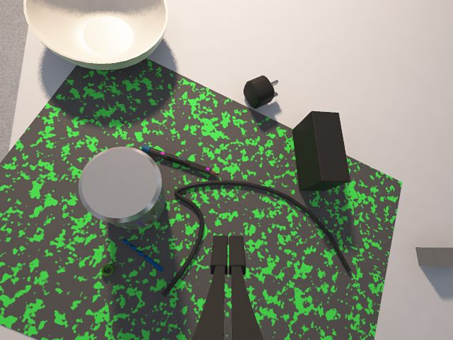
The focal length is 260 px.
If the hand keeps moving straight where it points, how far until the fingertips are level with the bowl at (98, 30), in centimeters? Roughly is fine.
Approx. 29 centimeters.

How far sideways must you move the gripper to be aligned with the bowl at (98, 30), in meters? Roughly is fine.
Roughly 0.20 meters left for the bowl at (98, 30).

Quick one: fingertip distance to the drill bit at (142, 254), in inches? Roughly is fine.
Close to 8 inches.

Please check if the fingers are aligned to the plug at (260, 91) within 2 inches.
no

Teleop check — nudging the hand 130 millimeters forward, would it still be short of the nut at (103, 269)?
no

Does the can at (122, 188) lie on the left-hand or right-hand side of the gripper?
Left, that's it.

